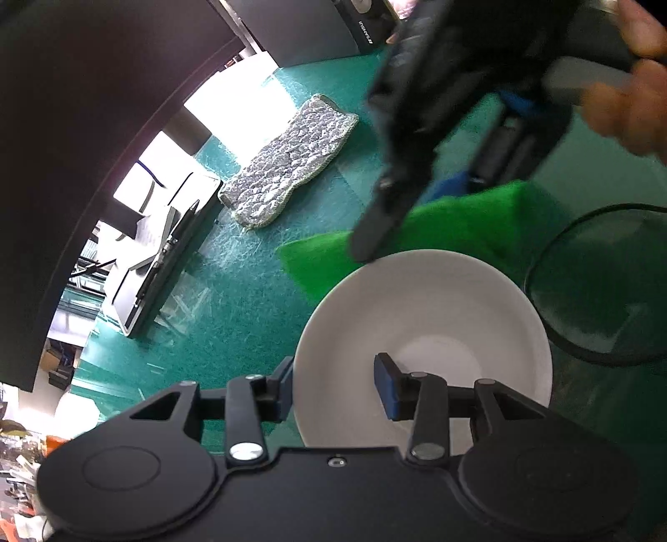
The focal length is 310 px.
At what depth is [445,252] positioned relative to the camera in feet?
0.42

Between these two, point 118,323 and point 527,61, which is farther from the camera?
point 118,323

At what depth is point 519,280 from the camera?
6.47 inches

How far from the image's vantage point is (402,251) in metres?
0.14

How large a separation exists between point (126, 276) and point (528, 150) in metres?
0.47

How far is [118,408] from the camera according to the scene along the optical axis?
29.0cm

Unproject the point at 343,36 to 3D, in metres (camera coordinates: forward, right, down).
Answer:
(0.335, 0.008, -0.358)

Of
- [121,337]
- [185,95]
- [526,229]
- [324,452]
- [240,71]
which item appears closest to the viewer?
[324,452]

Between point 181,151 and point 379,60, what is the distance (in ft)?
1.61

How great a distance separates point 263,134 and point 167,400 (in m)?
0.38

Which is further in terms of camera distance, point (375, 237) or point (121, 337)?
point (121, 337)

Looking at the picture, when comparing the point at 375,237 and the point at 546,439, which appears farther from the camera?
the point at 375,237

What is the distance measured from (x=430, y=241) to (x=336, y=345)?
6.4 centimetres

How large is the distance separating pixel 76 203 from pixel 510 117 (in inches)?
15.43

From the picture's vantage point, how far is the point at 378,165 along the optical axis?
0.830ft

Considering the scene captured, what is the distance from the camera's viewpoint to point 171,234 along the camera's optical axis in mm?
325

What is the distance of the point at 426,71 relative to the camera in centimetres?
8.1

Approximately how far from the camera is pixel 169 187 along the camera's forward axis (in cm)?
40.4

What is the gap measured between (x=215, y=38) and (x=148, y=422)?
39.8 cm

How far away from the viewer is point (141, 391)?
0.910ft

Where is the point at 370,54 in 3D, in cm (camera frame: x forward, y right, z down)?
(35.2, 4.6, -33.5)

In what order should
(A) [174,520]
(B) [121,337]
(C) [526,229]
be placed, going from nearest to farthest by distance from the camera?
(A) [174,520] → (C) [526,229] → (B) [121,337]

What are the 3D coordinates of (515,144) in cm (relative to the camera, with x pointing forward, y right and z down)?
(12.5, 8.8, -7.1)
